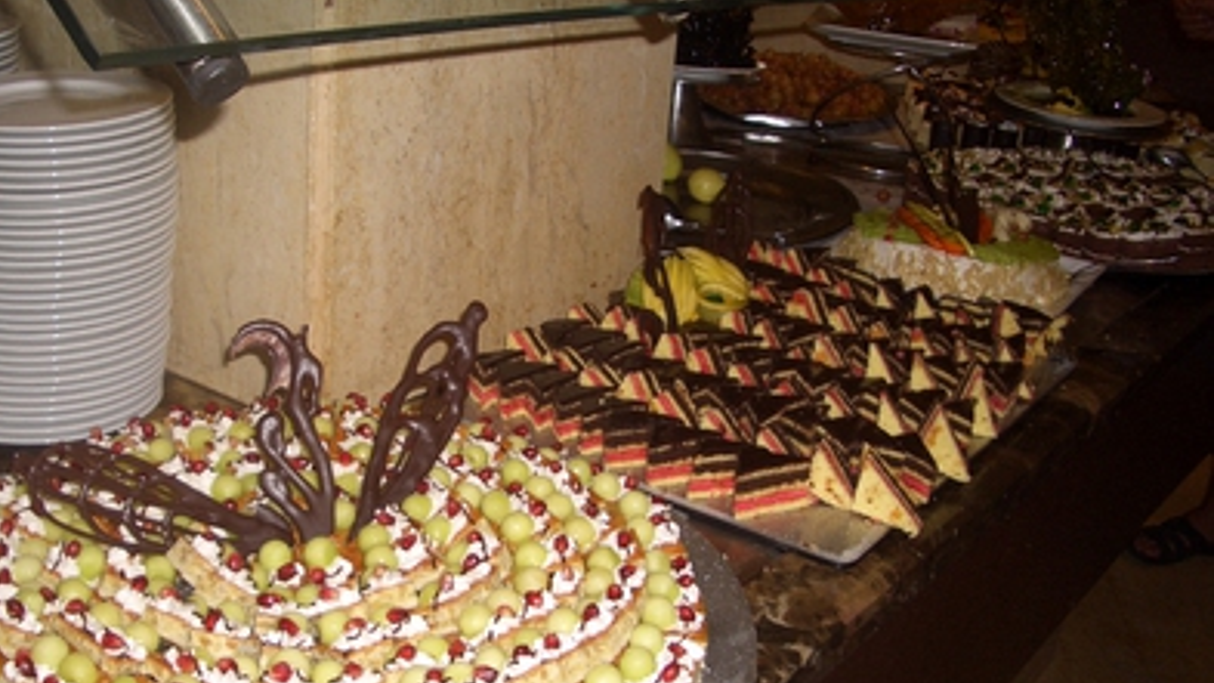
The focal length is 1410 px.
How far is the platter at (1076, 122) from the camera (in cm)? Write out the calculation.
Endpoints: (995, 96), (1167, 124)
Physical span ~ 33.8 cm
Span in the image = sqrt((1167 - 995)**2 + (124 - 96)**2) = 174 px
Distance from the camera = focal length * physical span / span in the image = 1410 * 33.8 / 174 = 273.9 cm
